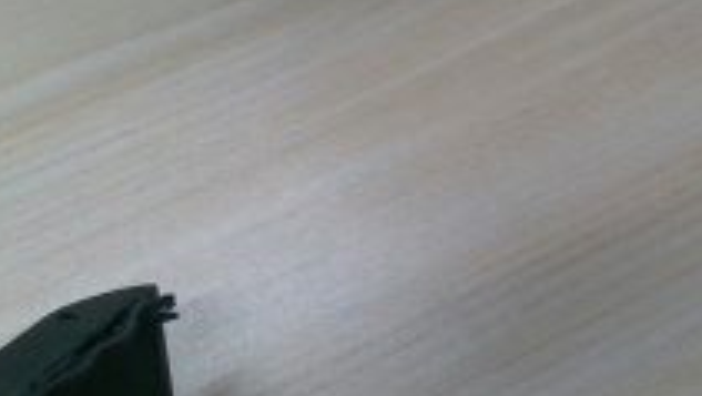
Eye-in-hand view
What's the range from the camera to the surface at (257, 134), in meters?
0.128 meters
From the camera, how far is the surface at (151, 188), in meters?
0.125 meters
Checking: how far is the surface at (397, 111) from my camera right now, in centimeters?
12.7 centimeters
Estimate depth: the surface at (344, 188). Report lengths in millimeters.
120 millimeters
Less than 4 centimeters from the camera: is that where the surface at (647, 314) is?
Nope
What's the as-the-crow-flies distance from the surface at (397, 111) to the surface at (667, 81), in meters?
0.048 meters
